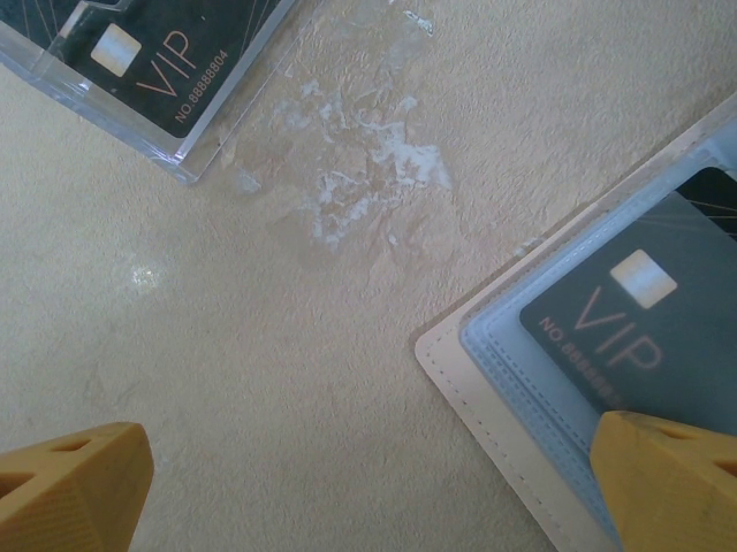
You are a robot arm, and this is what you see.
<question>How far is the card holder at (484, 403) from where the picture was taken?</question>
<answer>11.1 centimetres</answer>
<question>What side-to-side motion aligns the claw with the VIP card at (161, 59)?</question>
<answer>left by 5.8 centimetres</answer>
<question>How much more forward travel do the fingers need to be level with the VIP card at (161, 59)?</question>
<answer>6.8 centimetres</answer>
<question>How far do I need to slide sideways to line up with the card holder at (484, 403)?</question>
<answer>right by 2.9 centimetres</answer>
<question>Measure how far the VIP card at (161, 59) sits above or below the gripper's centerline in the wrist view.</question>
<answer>up by 7.1 centimetres</answer>
